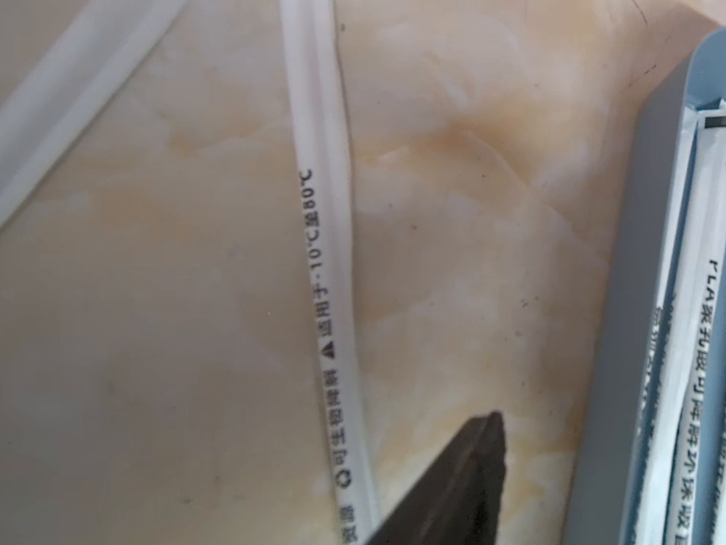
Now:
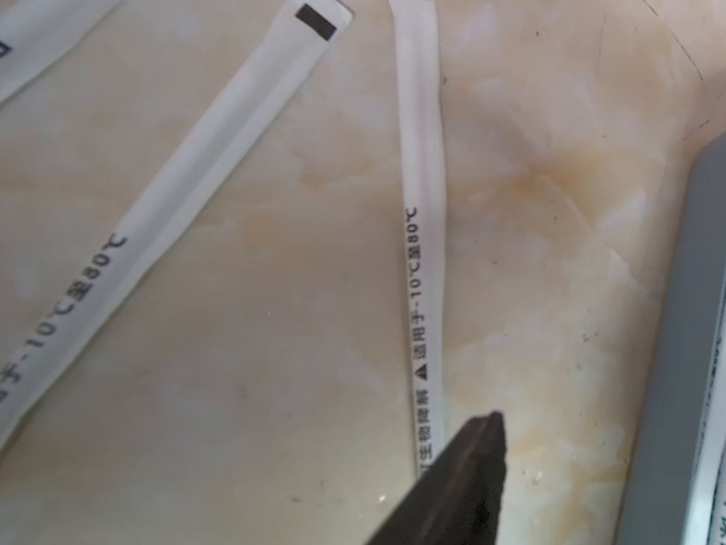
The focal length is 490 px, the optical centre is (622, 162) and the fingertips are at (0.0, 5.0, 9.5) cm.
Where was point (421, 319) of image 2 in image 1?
[324, 292]
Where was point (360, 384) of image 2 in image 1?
[257, 369]
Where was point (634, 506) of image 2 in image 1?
[587, 475]
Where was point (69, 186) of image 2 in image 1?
out of view
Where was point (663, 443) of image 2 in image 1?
[611, 406]
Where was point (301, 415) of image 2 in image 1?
[185, 408]
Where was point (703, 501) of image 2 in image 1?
[662, 463]
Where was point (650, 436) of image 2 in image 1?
[601, 401]
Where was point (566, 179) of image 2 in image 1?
[493, 133]
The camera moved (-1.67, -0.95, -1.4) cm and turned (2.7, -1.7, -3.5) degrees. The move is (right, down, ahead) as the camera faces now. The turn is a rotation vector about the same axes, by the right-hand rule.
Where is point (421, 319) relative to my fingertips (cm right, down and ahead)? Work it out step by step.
In image 1: (324, 292)
Lens distortion: small
Corrected for the turn = (324, 292) rotated by (-2.7, 1.7, 3.5) degrees = (332, 296)
Shift in x = 332 - 421 = -89 px
Pixels from centre = 332 - 622 = -290 px
Depth = (focal length * move right - pixels from centre * move ahead) / shift = (490 * (-1.67) - (-290) * (-1.4)) / (-89) = (-818.3 - 406) / (-89) = -1224.3 / (-89) = 13.8 cm
Right of the camera: about -5.6 cm
Down from the camera: about 4.1 cm
Offset = (right, down, depth) - fingertips = (-5.6, 4.1, 13.8) - (0.0, 5.0, 9.5) = (-5.6, -0.9, 4.3) cm
Between the fingers? no
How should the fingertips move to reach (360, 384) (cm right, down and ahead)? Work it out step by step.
In image 1: (257, 369)
Lens distortion: small
Corrected for the turn = (257, 369) rotated by (-2.7, 1.7, 3.5) degrees = (260, 369)
Shift in x = 260 - 360 = -100 px
Pixels from centre = 260 - 622 = -362 px
Depth = (focal length * move right - pixels from centre * move ahead) / shift = (490 * (-1.67) - (-362) * (-1.4)) / (-100) = (-818.3 - 506.8) / (-100) = -1325.1 / (-100) = 13.3 cm
Right of the camera: about -7.2 cm
Down from the camera: about 5.6 cm
Offset = (right, down, depth) - fingertips = (-7.2, 5.6, 13.3) - (0.0, 5.0, 9.5) = (-7.2, 0.6, 3.8) cm
Between the fingers? no
